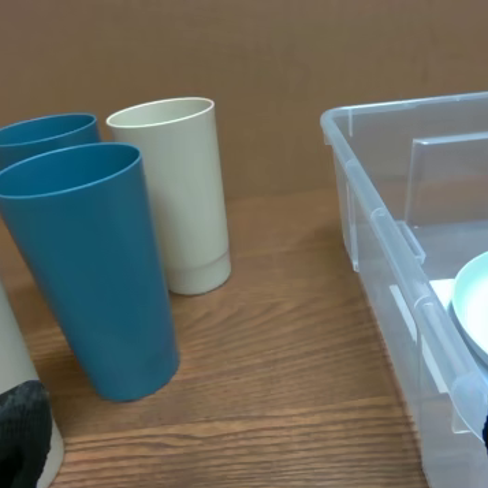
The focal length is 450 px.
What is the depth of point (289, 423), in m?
0.29
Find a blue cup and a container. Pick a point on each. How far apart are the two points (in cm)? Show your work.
Blue cup: at (69, 196), depth: about 23.1 cm
Container: at (476, 171), depth: about 44.7 cm
Gap in the image plane: about 31.6 cm
Depth gap = 44.7 - 23.1 = 21.6 cm
Straight-line distance = sqrt(gap in the image plane^2 + depth gap^2) = sqrt(31.6^2 + 21.6^2) = 38.3 cm
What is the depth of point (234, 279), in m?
0.44
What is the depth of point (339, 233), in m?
0.50
